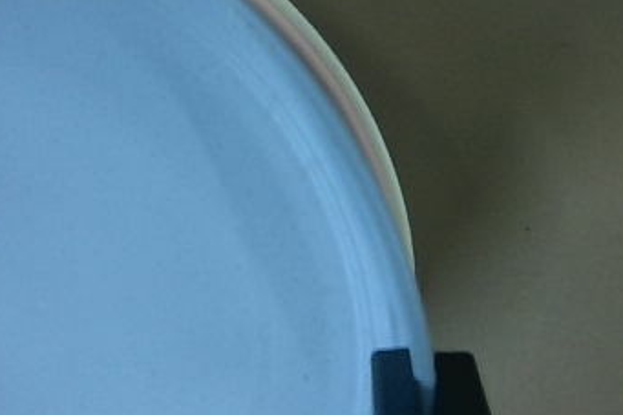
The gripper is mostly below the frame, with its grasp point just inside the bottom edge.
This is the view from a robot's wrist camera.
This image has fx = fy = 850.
In your own frame, how far and which ways do you need to move to touch the white plate seen at 90,267, in centimetres? Number only. Count right and up and forward as positive.
Answer:
[-7.3, 1.5, 3.5]
